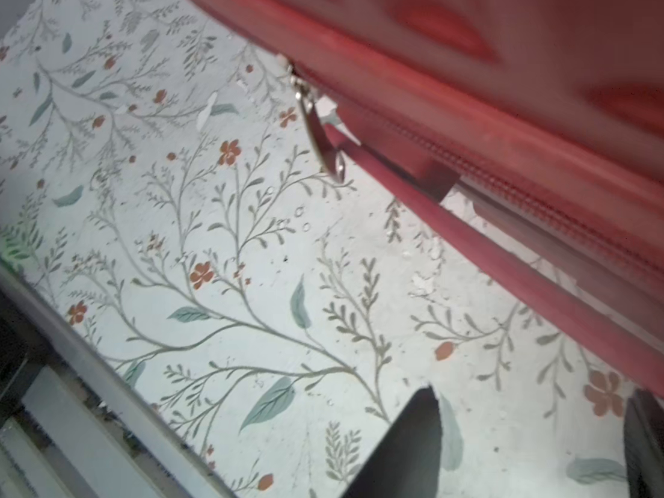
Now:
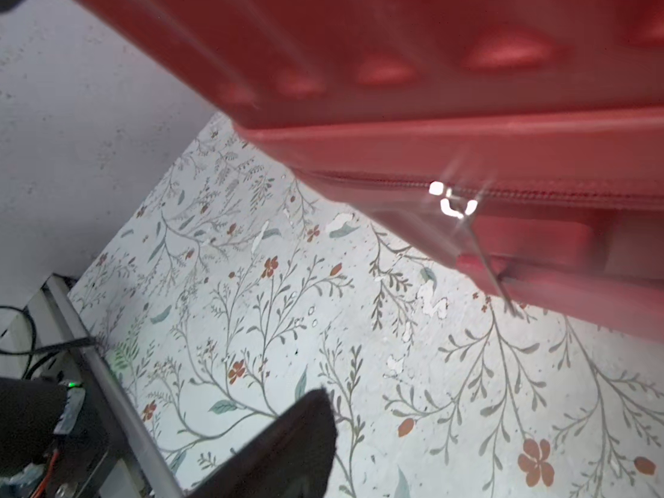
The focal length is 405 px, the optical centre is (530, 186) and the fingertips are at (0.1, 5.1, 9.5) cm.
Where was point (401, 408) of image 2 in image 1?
[436, 330]
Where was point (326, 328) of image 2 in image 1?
[324, 235]
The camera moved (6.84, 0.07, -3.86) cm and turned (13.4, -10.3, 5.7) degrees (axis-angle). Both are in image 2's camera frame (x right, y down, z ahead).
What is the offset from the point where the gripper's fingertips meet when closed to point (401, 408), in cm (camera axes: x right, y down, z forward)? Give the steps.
Same point in image 1: (436, 330)
Lens distortion: small
With the camera's turn undone = (436, 330) rotated by (-13.4, 10.3, -5.7) degrees = (525, 450)
Parallax in x = 525 - 401 = 124 px
Pixels from centre = 525 - 530 = -5 px
Depth = (focal length × move right - pixels from centre × move ahead) / parallax = (405 × 6.84 - (-5) × (-3.86)) / 124 = (2770.2 - 19.3) / 124 = 2750.9 / 124 = 22.2 cm
Right of the camera ≈ -7.1 cm
Down from the camera ≈ 11.4 cm
Offset = (right, down, depth) - fingertips = (-7.1, 11.4, 22.2) - (0.1, 5.1, 9.5) = (-7.2, 6.3, 12.7) cm
If I closed now, would that point be between the fingertips? no
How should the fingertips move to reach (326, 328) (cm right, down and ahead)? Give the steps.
Same point in image 1: (324, 235)
Lens distortion: small
With the camera's turn undone = (324, 235) rotated by (-13.4, 10.3, -5.7) degrees = (410, 346)
Parallax in x = 410 - 326 = 84 px
Pixels from centre = 410 - 530 = -120 px
Depth = (focal length × move right - pixels from centre × move ahead) / parallax = (405 × 6.84 - (-120) × (-3.86)) / 84 = (2770.2 - 463.2) / 84 = 2307 / 84 = 27.5 cm
Right of the camera ≈ -13.8 cm
Down from the camera ≈ 9.0 cm
Offset = (right, down, depth) - fingertips = (-13.8, 9.0, 27.5) - (0.1, 5.1, 9.5) = (-13.9, 3.9, 18.0) cm
If I closed now, would that point be between the fingertips? no
